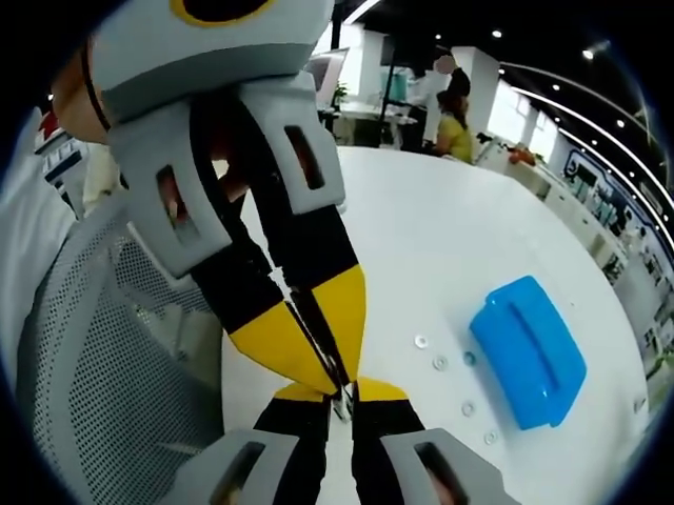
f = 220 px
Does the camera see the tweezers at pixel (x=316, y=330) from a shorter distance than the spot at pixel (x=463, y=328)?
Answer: Yes
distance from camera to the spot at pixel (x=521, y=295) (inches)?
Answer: The camera sees the spot at pixel (x=521, y=295) at a depth of 9.0 inches.
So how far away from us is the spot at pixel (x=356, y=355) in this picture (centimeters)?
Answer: The range from the camera to the spot at pixel (x=356, y=355) is 7.8 centimeters.
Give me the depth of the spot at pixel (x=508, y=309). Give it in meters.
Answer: In camera coordinates, the spot at pixel (x=508, y=309) has a depth of 0.237 meters.
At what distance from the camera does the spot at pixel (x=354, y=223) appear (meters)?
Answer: In this image, the depth of the spot at pixel (x=354, y=223) is roughly 0.333 meters.
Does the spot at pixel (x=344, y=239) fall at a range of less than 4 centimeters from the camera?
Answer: No
